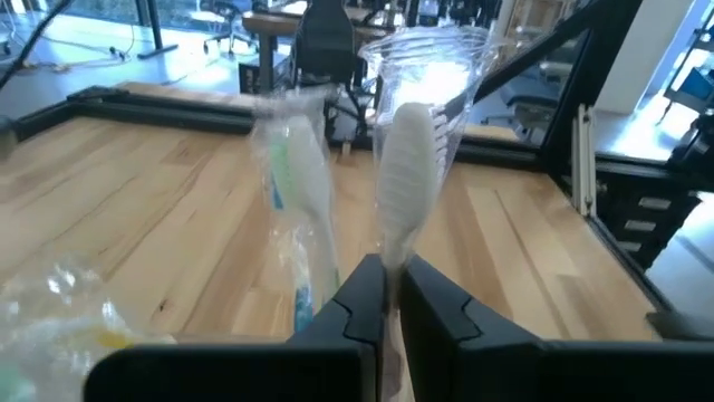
Estimate, in the real 3D scene, the distance from the point at column 155, row 31 to the white wrapped toothbrush at column 404, row 168. I need it in millimeters.
Answer: 4987
Let me know whether the point at column 405, row 332 is farther from the camera than 180 millimetres. Write 1 for yes and 0 for no.
Answer: 0
which one closer to camera, the white wrapped toothbrush at column 404, row 168 or the point at column 606, row 117?
Answer: white wrapped toothbrush at column 404, row 168
What depth would a depth sensor at the camera report for the point at column 155, row 31, in millimeters?
Answer: 4054
